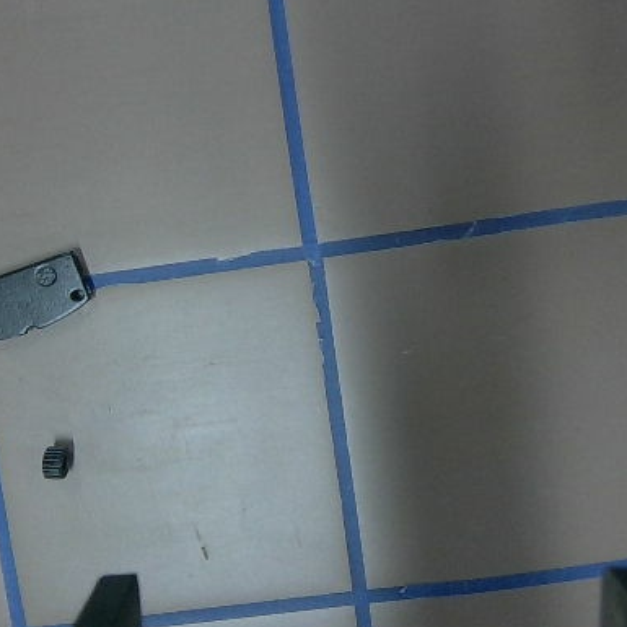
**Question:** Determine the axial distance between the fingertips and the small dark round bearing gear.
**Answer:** 13.2 inches

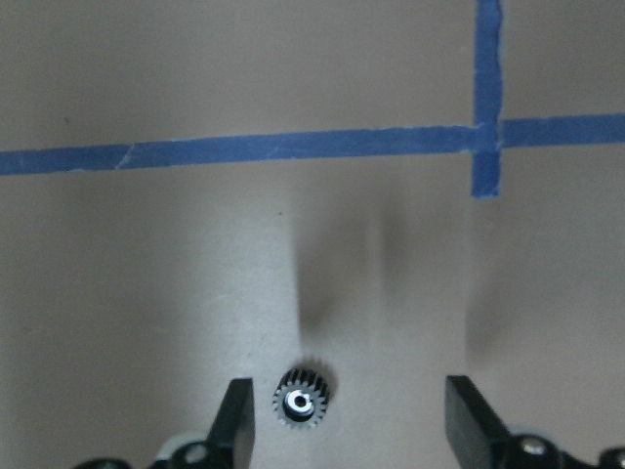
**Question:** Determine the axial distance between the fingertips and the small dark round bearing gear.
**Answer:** 0.8 inches

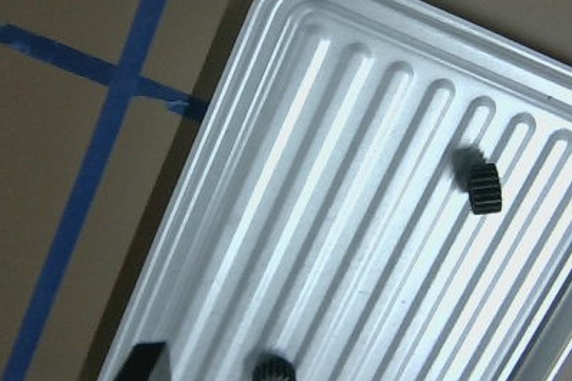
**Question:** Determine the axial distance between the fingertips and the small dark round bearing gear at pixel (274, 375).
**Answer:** 5.6 inches

